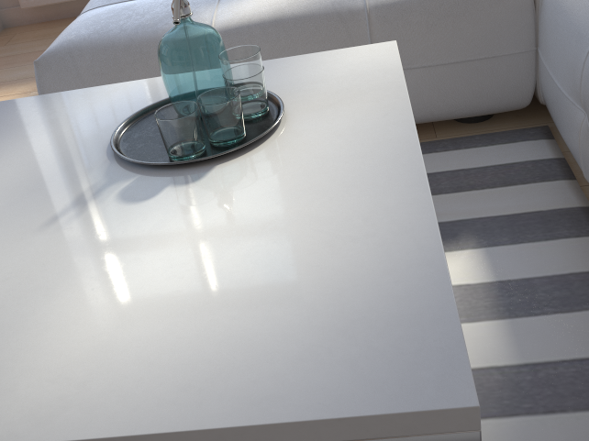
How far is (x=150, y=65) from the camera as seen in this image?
2179mm

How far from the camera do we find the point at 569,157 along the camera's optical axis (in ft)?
6.88

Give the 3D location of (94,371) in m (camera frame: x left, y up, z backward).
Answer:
(0.24, -0.18, -0.95)

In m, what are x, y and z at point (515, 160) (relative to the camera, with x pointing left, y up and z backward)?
(-0.56, 0.15, -2.10)

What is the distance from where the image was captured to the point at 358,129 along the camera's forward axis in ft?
4.58

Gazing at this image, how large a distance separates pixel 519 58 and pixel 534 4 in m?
0.14

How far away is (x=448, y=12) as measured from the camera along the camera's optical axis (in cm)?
209

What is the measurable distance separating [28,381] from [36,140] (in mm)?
760

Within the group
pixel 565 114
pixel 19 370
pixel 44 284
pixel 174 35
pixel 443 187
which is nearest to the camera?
pixel 19 370

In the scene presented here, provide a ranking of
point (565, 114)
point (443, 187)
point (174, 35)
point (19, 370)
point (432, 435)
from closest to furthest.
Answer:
point (432, 435)
point (19, 370)
point (174, 35)
point (565, 114)
point (443, 187)

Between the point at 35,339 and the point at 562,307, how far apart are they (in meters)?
1.01

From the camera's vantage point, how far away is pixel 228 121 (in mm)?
1398

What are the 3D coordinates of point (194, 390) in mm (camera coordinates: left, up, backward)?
(110, -188, -895)

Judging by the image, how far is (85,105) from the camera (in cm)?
172

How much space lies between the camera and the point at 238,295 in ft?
3.40

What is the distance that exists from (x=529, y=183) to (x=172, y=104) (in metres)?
0.98

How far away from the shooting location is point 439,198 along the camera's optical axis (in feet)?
6.56

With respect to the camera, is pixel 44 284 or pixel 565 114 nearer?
pixel 44 284

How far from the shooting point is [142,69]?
2.18 metres

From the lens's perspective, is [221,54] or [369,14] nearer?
[221,54]

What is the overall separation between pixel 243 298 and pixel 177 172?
41 centimetres

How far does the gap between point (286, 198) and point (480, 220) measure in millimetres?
791

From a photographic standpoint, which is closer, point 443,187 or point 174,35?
point 174,35
